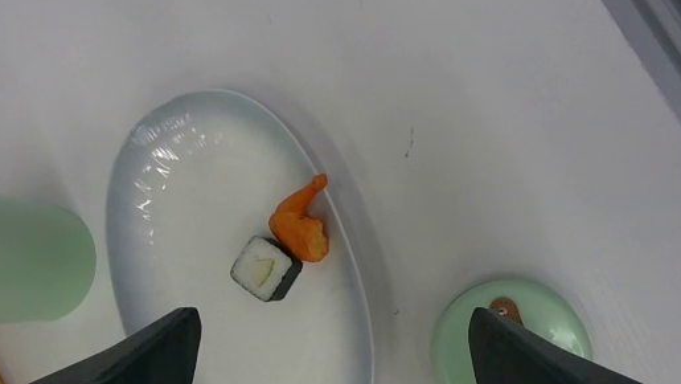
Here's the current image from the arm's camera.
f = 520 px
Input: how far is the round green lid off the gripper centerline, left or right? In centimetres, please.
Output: 14.3cm to the right
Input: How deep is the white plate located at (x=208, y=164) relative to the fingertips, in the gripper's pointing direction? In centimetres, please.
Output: 25.0cm
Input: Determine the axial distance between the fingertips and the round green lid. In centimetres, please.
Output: 10.8cm
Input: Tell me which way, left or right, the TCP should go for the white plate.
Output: left
